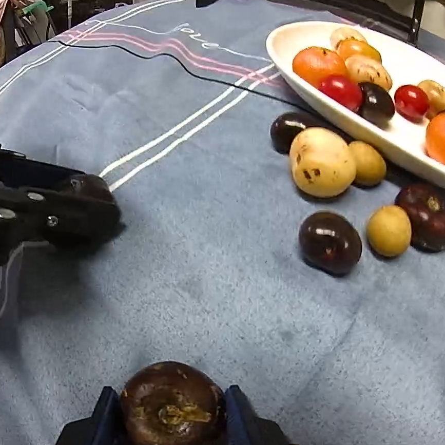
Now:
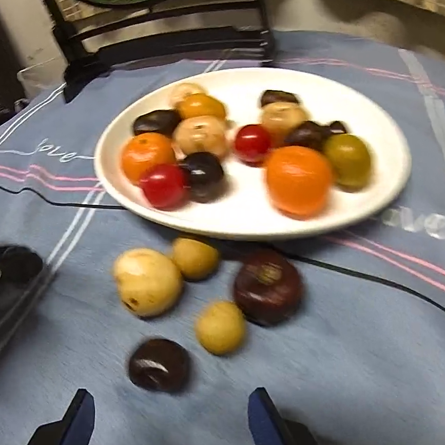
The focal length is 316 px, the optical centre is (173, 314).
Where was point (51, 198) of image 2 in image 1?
[193, 71]
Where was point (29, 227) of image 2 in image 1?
[168, 85]
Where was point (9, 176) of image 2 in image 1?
[138, 43]
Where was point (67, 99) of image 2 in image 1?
[199, 4]
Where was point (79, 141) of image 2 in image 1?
[222, 38]
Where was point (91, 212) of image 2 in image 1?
[243, 93]
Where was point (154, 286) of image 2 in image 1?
[340, 167]
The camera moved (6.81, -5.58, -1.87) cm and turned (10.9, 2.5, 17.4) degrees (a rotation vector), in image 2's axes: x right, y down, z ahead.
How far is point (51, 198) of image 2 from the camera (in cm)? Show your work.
Match in image 1: (193, 71)
Lens distortion: too large to triangulate
Estimated depth ≈ 28.4 cm
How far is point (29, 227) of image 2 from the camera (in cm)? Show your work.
Match in image 1: (168, 85)
Lens distortion: too large to triangulate
Estimated depth ≈ 26.6 cm
